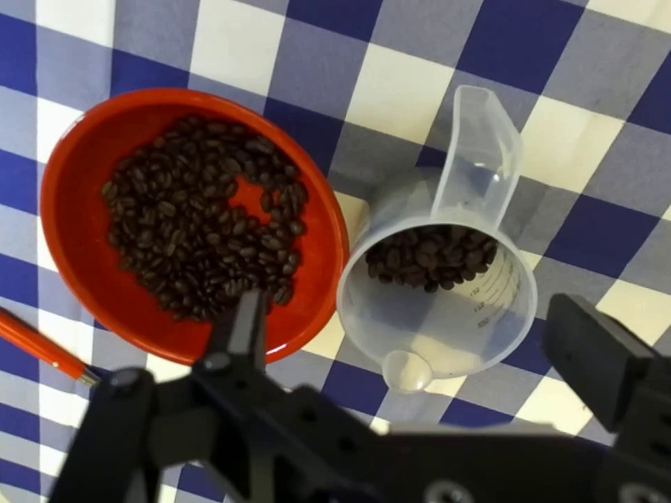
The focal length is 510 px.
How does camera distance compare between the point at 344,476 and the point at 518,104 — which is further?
the point at 518,104

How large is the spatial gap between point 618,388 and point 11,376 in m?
0.452

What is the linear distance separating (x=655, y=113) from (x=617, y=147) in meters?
0.022

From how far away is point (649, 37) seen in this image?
0.818ft

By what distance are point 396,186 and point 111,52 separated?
171 mm

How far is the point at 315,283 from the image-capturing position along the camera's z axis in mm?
297

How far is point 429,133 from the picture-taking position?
0.281 metres

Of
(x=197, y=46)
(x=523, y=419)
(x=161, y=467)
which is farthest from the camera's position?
(x=523, y=419)

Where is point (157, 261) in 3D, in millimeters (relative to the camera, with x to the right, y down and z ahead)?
(-108, 6, 305)

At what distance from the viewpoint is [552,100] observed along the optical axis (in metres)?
0.267

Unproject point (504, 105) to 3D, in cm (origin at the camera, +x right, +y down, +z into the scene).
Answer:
(8.7, -7.6, 27.0)

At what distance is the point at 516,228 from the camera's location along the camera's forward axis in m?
0.304

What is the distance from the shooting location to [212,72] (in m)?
0.274

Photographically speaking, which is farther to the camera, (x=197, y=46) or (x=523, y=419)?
(x=523, y=419)

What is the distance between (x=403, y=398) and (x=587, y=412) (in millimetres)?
126

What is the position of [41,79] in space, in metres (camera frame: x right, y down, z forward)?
(-0.168, -0.098, 0.284)

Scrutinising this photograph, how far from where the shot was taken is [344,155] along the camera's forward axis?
29.1 centimetres

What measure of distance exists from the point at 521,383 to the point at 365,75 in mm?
235

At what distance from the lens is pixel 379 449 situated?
0.281ft

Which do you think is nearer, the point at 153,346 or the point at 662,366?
the point at 662,366

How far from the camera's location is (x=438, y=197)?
0.208 metres

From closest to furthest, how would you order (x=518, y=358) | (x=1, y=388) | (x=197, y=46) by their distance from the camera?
1. (x=197, y=46)
2. (x=518, y=358)
3. (x=1, y=388)

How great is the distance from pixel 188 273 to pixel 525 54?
0.723 feet
